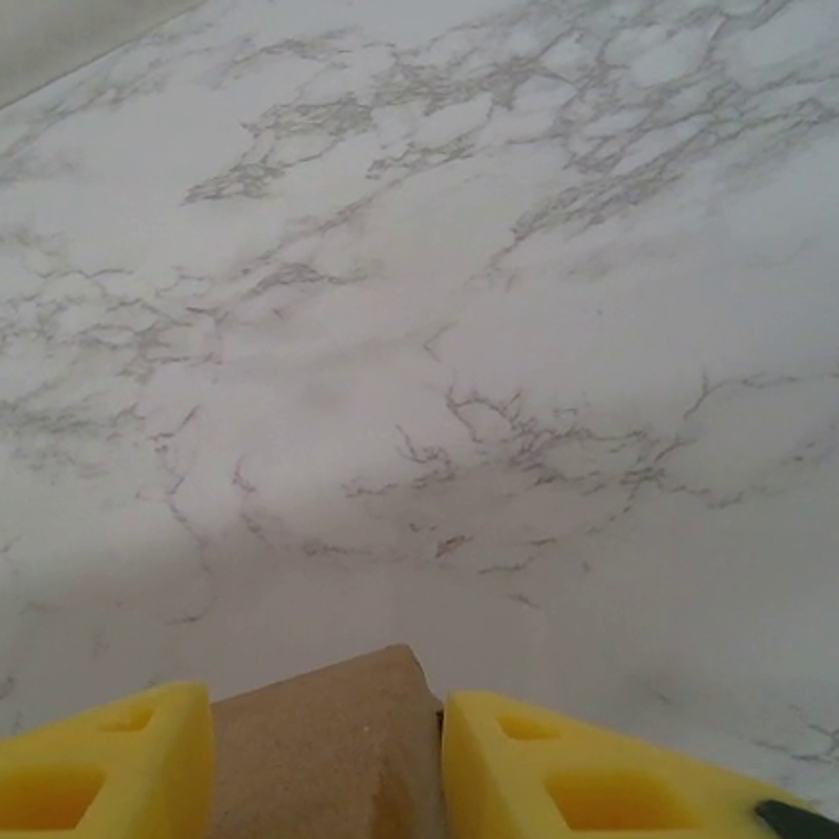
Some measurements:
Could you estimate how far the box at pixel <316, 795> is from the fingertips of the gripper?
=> The gap is 0.3 inches.
